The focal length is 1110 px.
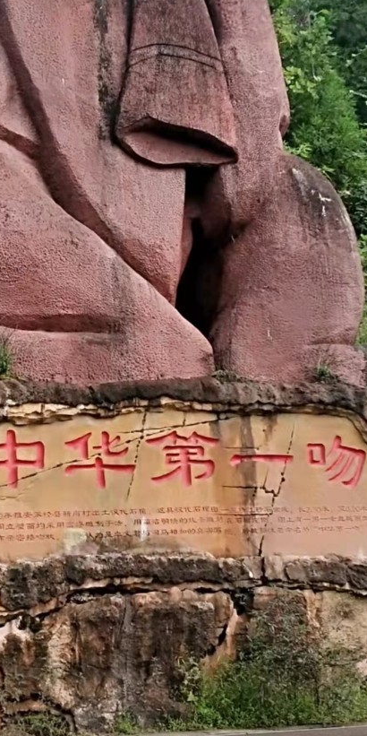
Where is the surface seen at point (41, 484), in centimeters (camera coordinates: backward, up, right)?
(-469, -49, -60)

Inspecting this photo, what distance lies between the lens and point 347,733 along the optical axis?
437 cm

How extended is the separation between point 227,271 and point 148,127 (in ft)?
2.77

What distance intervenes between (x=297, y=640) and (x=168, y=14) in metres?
3.24

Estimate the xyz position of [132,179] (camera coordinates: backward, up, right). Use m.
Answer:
(-5.62, 0.95, -0.26)

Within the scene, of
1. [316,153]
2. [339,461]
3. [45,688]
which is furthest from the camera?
[316,153]

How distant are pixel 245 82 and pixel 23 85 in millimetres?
1235

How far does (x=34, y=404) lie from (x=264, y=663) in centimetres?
148

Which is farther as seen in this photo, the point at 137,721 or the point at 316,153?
the point at 316,153

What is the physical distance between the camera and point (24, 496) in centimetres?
464

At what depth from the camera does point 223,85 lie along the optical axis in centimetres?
588

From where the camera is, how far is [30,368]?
4.91 meters

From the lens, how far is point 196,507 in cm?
494

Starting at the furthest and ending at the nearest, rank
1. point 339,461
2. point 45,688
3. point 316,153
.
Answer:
point 316,153, point 339,461, point 45,688

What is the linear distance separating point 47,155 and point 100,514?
184cm

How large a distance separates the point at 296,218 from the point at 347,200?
19.2ft

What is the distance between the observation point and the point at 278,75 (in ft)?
20.3

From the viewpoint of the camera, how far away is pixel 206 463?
5.01m

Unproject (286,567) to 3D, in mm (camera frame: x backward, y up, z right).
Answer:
(-4997, -892, 461)

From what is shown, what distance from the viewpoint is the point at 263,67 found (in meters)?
6.10

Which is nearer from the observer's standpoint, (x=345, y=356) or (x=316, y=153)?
(x=345, y=356)

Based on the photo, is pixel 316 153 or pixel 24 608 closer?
pixel 24 608

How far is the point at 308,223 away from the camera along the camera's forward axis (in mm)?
5816
